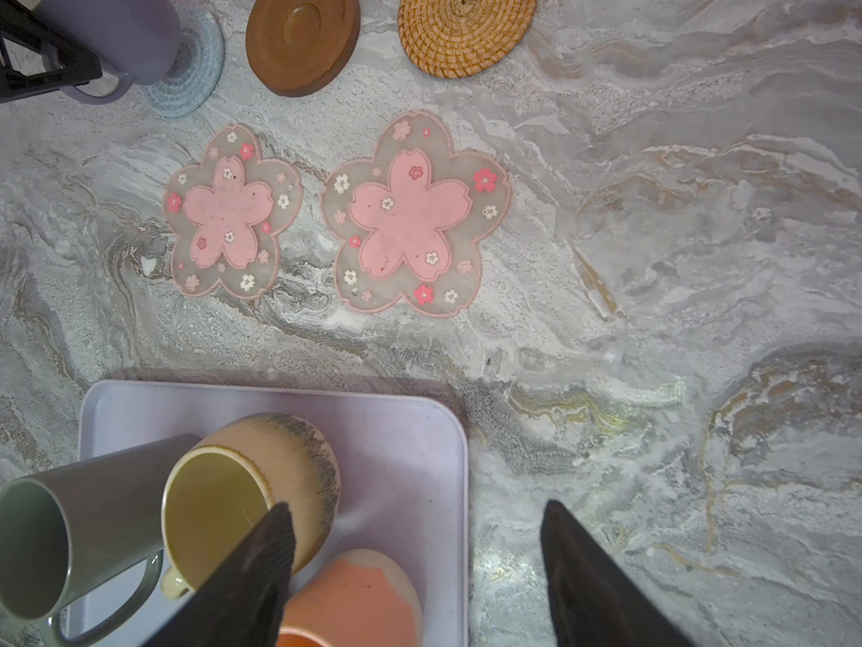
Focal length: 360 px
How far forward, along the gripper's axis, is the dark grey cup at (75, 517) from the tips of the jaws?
Counting only the direction the gripper points, the dark grey cup at (75, 517) is ahead of the jaw tips by 8 cm.

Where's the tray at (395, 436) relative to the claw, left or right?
In this image, the tray at (395, 436) sits on the gripper's left.

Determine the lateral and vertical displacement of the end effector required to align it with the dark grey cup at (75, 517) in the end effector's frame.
Aligning the claw with the dark grey cup at (75, 517) in the gripper frame takes 20 cm to the left and 11 cm down.

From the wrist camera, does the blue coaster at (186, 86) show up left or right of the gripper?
Aligning the TCP with the blue coaster at (186, 86) requires a shift to the left.

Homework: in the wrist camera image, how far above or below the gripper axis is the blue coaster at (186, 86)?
In the gripper's frame, the blue coaster at (186, 86) sits relative to its pointing line, up or down, at 11 cm up.

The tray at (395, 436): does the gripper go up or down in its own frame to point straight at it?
In the gripper frame, the vertical direction toward the tray at (395, 436) is down.

